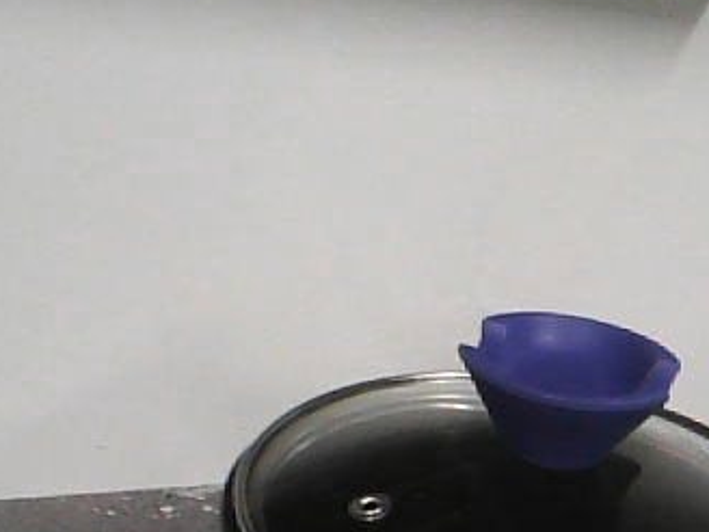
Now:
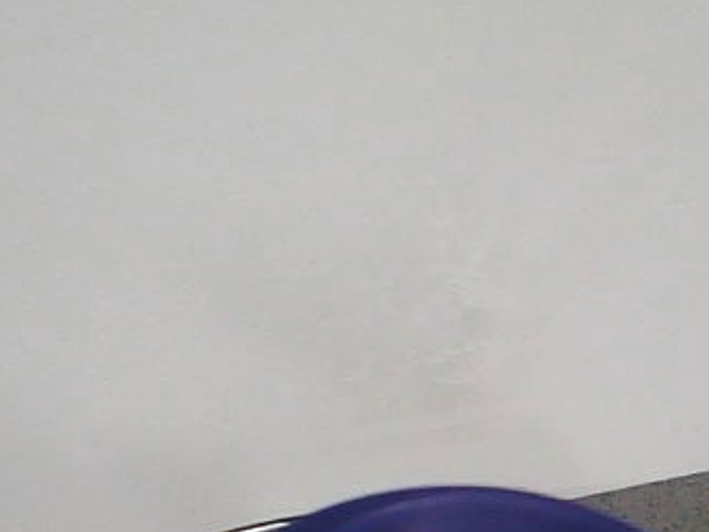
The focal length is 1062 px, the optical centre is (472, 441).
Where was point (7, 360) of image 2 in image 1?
[176, 304]
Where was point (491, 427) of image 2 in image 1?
hidden
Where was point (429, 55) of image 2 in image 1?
[471, 136]
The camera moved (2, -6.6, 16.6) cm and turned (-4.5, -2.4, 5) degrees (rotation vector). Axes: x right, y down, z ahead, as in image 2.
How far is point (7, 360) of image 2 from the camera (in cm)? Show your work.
Match in image 1: (176, 304)
Lens distortion: small
Without the rotation = (176, 304) rotated by (4.5, 2.4, -5) degrees = (206, 245)
Shift in x = 206 - 7 = 199 px
Pixels from centre = 206 - 472 = -266 px
Depth = (focal length * move right - pixels from centre * move ahead) / shift = (1062 * 2 - (-266) * 16.6) / 199 = (2124 - (-4415.6)) / 199 = 6539.6 / 199 = 32.9 cm
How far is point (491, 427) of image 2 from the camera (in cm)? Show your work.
Match in image 1: hidden, so can't triangulate
Depth: about 41.1 cm
